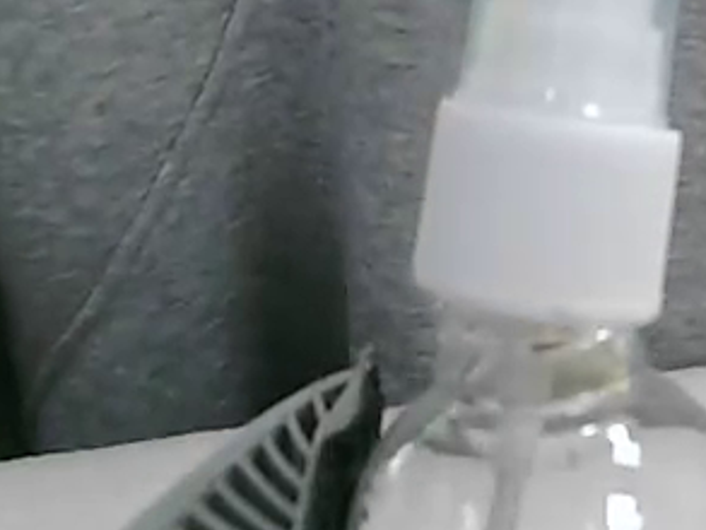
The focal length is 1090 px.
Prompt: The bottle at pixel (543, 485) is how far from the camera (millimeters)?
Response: 102 millimeters

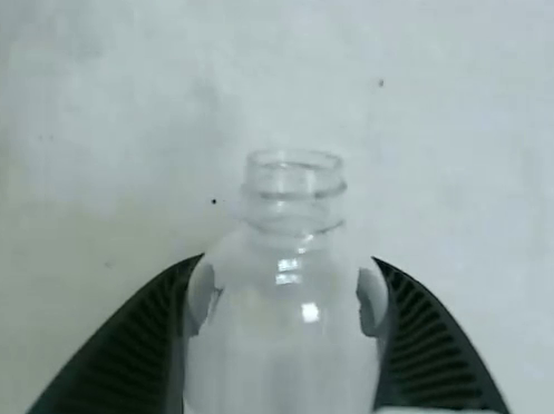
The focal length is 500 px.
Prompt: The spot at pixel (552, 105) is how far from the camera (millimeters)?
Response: 139 millimeters

